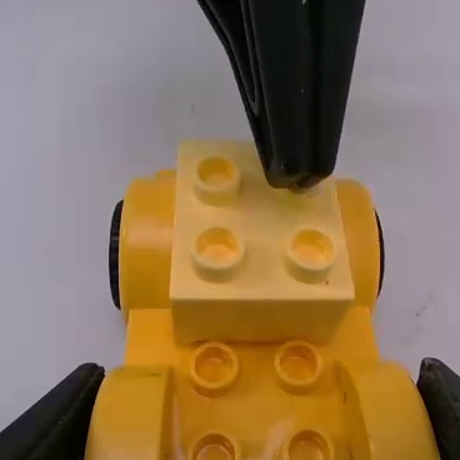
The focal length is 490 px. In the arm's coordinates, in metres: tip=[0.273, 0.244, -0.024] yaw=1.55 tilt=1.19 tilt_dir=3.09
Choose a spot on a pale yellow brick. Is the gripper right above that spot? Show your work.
Pale yellow brick: at (261, 316)
Where the gripper would land: (260, 390)
Error right in the picture ≈ 0.000 m
Error up in the picture ≈ 0.008 m
Picture right, in the arm's axes = (cos(yaw), sin(yaw)) = (cos(1.55), sin(1.55)) = (0.021, 1.000)
Picture up, in the arm's axes = (-sin(yaw), cos(yaw)) = (-1.000, 0.021)
Move = error right × picture right + error up × picture up = 0.000 × (0.021, 1.000) + 0.008 × (-1.000, 0.021) = (-0.008, 0.000) m
Goal = tip + move = (0.273, 0.244) + (-0.008, 0.000) = (0.265, 0.244) m
Distance to move = √((-0.008)² + 0.000²) = 0.008 m
Lined up (within 0.02 m)? 0.008 < 0.02, so yes
